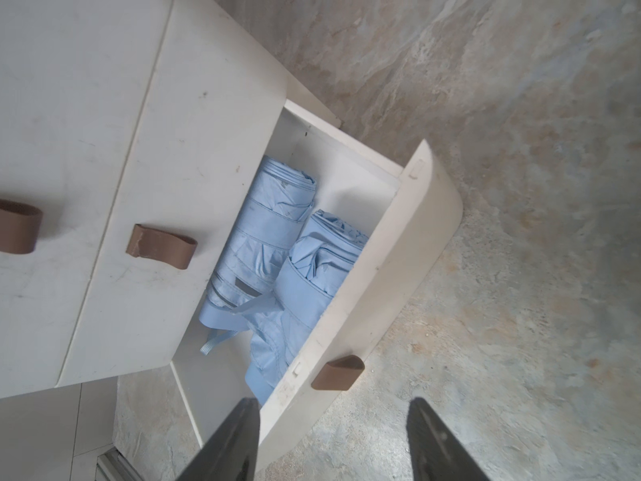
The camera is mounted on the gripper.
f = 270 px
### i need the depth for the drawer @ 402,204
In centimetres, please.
13.2 cm

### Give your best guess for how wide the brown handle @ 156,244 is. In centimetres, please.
2.0 cm

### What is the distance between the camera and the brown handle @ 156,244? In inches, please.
7.0 in

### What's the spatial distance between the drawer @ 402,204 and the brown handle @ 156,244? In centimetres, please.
15.8 cm

